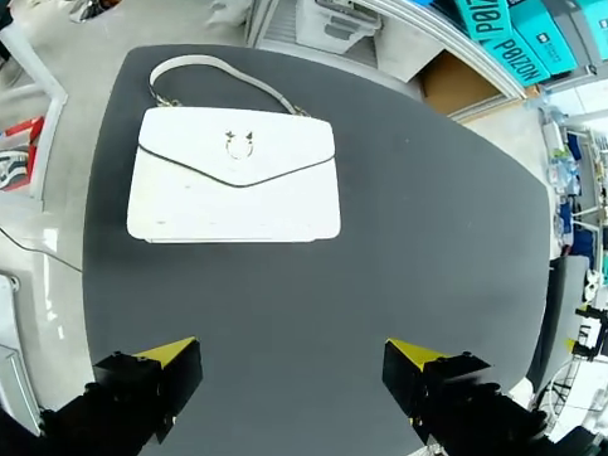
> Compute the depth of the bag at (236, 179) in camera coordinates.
0.223 metres.
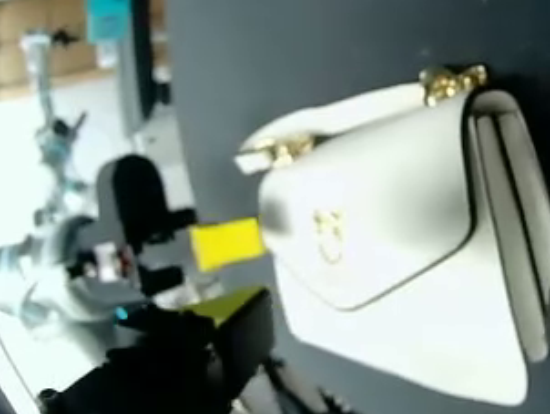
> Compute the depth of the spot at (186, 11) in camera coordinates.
0.543 metres.
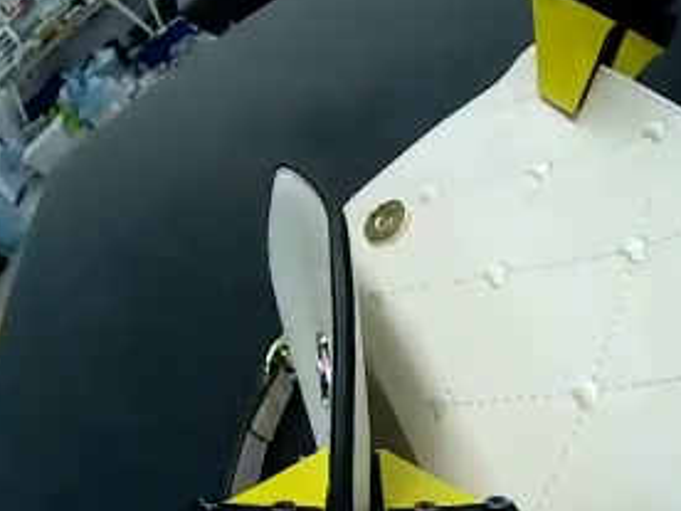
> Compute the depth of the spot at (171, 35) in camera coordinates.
3.640 metres.
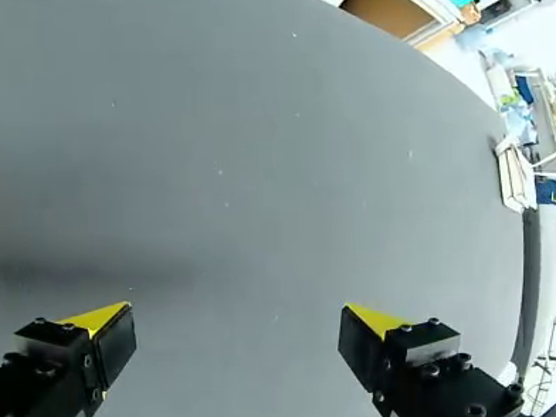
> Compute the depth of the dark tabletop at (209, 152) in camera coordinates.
0.220 metres.
